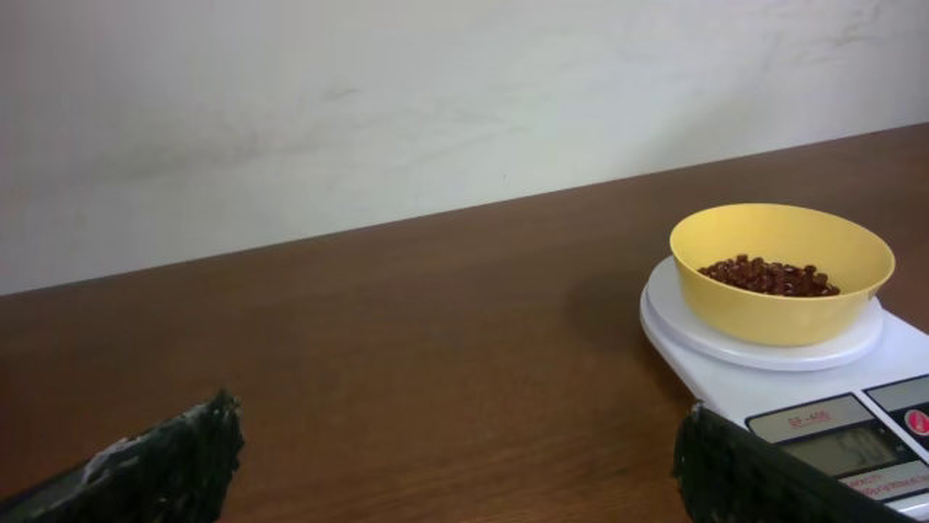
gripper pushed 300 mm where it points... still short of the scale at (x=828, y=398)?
No

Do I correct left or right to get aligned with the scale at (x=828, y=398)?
Right

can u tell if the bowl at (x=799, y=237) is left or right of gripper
Right

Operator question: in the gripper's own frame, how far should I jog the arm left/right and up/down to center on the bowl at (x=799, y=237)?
Right: 23.7 cm and down: 5.8 cm

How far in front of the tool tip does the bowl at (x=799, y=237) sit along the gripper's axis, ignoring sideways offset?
23.5 cm

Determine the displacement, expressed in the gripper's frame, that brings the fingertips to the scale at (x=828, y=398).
Right: 20.7 cm, down: 11.4 cm and forward: 13.4 cm

